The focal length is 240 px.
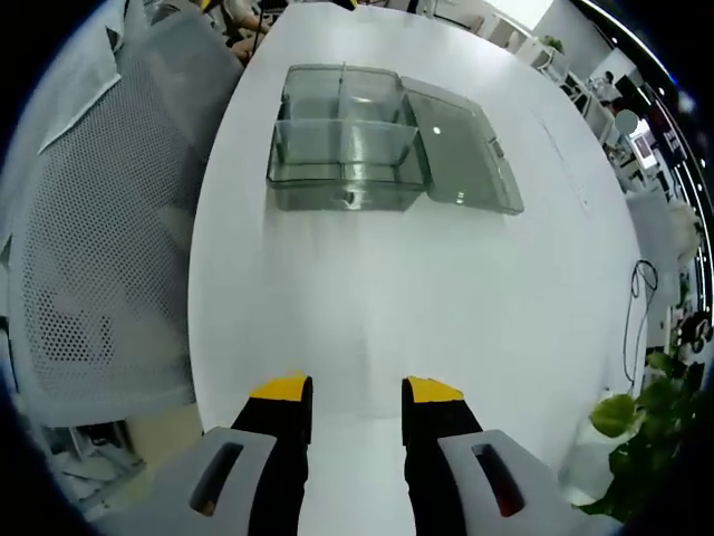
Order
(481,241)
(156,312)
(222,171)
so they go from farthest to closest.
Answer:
(481,241) > (222,171) > (156,312)

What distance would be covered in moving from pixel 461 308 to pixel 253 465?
0.187 metres

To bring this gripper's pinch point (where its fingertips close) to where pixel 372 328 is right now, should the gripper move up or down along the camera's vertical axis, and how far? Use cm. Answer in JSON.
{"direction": "up", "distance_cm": 2.0}

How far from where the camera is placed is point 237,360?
15.2 cm

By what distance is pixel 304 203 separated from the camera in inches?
6.73

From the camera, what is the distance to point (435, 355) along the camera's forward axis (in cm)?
17.6

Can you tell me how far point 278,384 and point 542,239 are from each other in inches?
12.17

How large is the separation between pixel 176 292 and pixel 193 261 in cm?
3.0

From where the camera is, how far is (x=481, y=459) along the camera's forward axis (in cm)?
4.6

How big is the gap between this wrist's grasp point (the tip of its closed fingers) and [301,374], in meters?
0.057

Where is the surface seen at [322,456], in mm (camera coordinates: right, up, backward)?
(-28, -145, -145)

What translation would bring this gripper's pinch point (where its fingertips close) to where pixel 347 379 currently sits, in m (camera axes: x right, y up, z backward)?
(-0.012, -0.016, -0.037)

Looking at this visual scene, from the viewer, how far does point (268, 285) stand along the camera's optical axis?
0.168 m

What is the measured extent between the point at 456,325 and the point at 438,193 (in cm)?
10.9

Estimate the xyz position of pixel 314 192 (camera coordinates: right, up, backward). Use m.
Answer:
(-0.030, 0.055, -0.153)

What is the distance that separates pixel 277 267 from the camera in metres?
0.172

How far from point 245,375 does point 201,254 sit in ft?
0.339

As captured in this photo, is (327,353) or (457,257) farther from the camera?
(457,257)

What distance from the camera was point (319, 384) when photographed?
15.9cm

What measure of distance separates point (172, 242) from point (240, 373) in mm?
125

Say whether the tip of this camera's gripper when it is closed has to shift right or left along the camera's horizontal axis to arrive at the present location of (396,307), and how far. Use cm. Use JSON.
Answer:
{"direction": "right", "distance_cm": 2.6}

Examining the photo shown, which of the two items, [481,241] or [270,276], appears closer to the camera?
[270,276]

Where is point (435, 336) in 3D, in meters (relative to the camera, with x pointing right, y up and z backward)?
(0.063, -0.051, -0.180)

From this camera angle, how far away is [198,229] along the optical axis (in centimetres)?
16.6

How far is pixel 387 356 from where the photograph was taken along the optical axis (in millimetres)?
171

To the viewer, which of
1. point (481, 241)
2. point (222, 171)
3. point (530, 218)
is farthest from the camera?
point (530, 218)

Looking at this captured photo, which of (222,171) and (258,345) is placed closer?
(258,345)
